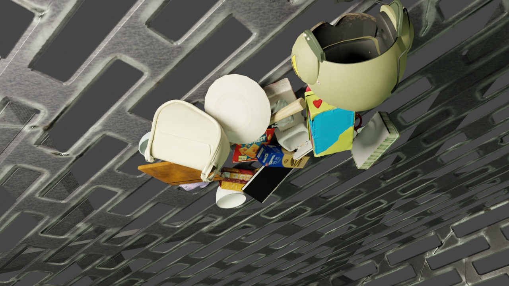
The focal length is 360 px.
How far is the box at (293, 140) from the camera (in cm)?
116.6
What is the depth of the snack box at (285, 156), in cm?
123.3
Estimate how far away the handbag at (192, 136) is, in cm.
95.3
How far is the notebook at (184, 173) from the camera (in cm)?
118.0
